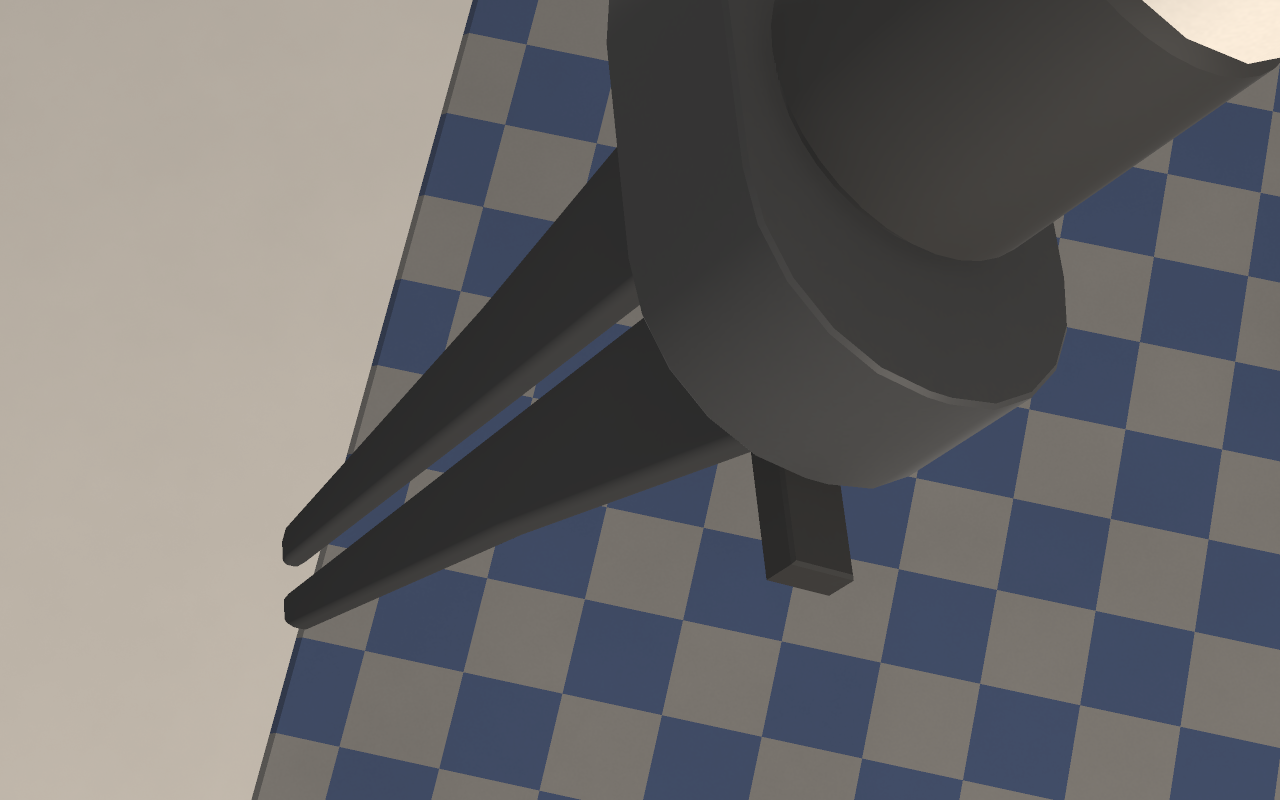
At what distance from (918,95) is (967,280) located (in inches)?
1.32

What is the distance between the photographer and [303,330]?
1.592m

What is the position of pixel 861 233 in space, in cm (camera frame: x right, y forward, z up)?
(2.8, 35.9, 2.1)

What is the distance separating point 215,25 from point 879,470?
1343mm

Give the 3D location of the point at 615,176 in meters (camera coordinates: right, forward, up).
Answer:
(-0.004, 0.421, 0.033)

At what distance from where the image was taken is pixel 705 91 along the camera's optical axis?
1.187ft

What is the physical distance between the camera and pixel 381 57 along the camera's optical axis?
5.443 feet

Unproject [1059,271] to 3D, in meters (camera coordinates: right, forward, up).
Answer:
(0.056, 0.381, 0.017)

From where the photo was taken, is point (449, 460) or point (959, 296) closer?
point (959, 296)

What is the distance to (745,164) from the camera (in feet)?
1.153

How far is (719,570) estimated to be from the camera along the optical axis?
791 mm

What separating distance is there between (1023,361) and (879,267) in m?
0.024

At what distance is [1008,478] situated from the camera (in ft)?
2.635

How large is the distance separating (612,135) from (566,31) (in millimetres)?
38

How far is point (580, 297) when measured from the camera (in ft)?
1.381

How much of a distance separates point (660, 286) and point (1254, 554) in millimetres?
469

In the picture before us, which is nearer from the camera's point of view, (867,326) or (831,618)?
(867,326)

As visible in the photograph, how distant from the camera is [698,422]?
38.9cm

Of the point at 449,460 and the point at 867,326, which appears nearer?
the point at 867,326

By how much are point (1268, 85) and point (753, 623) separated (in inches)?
9.07

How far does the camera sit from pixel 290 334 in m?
1.591
